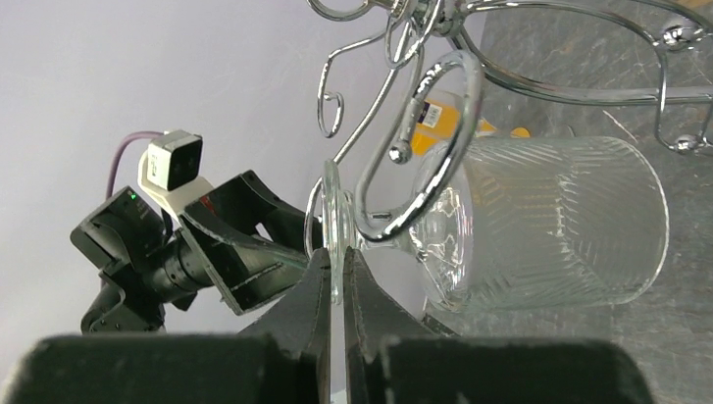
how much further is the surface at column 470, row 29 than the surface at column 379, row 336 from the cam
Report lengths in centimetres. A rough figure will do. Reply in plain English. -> The surface at column 470, row 29 is 84 cm farther back.
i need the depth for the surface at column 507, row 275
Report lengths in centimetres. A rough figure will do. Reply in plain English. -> Estimated at 14 cm.
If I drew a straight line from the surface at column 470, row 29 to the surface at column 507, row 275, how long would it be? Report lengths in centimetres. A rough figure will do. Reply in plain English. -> Estimated: 89 cm.
